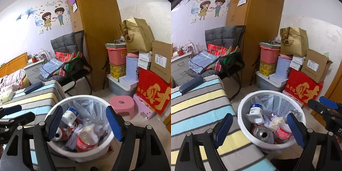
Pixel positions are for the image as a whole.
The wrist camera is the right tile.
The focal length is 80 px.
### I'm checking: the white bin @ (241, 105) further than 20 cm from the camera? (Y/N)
Y

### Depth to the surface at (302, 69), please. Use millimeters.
It's roughly 732 mm from the lens.

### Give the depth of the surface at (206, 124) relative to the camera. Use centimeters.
I'd estimate 18.9 cm.

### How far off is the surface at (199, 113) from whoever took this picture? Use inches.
About 8.4 in from the camera.

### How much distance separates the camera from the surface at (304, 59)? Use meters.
Somewhere near 0.683 m.

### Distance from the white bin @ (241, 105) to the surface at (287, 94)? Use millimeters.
The distance is about 784 mm.

